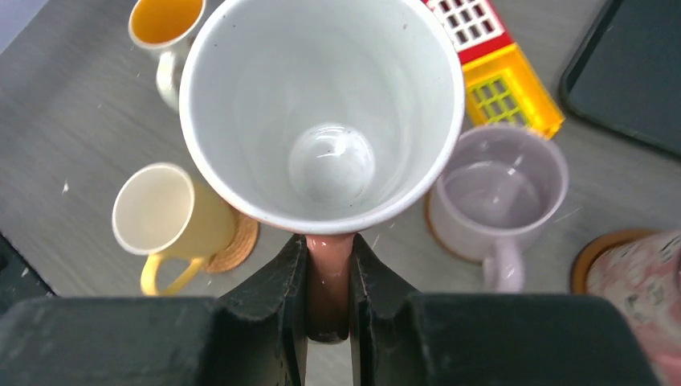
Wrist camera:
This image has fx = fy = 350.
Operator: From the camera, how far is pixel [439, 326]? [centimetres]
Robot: 3.2 cm
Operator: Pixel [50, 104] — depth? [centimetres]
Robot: 53.2 cm
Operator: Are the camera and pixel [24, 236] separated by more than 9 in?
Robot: Yep
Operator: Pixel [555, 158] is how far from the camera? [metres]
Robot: 0.252 m
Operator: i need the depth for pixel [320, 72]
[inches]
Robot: 5.3 in
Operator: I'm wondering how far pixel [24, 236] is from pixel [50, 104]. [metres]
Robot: 0.210 m
